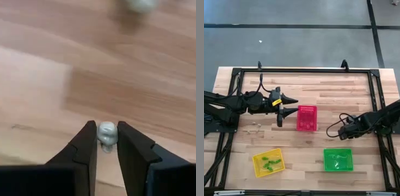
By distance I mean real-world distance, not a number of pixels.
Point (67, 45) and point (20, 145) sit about 4 inches from each other.
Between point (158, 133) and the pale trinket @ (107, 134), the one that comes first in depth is the pale trinket @ (107, 134).
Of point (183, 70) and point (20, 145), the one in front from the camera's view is point (183, 70).
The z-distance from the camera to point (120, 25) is 4 inches.
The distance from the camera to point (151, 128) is 5 inches.
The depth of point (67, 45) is 4 inches.
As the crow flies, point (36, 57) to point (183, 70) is 4 inches.
